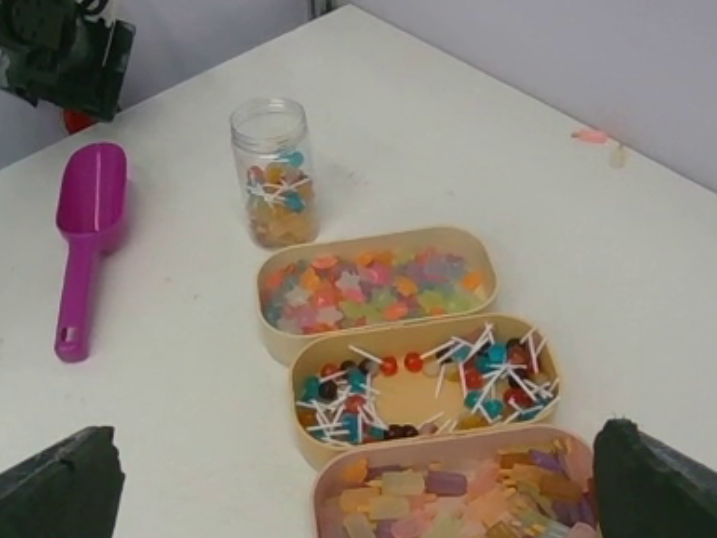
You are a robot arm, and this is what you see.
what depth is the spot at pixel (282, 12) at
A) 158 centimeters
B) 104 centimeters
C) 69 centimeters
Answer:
B)
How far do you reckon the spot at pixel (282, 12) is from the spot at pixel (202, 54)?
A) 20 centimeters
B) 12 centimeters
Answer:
B)
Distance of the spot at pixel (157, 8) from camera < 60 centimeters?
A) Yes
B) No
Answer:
B)
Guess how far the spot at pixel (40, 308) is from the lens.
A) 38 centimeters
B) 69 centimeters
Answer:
B)
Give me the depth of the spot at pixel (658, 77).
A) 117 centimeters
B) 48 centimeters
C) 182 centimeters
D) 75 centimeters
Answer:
D)
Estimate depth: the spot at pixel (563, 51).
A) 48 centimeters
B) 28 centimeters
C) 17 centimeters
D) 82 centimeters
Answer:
D)
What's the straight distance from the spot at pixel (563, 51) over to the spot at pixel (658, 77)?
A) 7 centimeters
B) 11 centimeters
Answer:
B)
